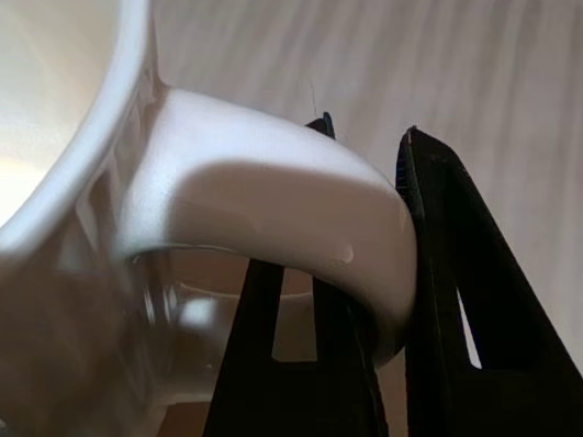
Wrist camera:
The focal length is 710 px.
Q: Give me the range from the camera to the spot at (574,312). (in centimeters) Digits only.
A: 16.7
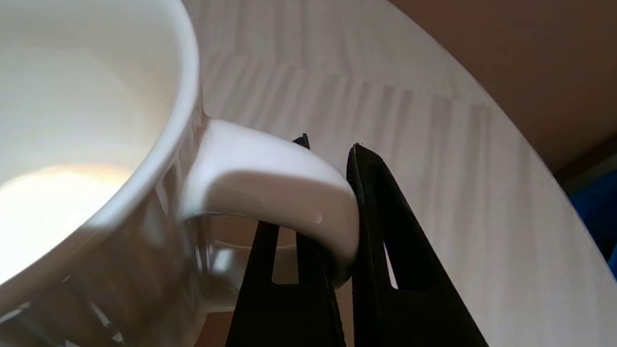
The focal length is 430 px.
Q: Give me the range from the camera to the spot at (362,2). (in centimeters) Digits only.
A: 24.2
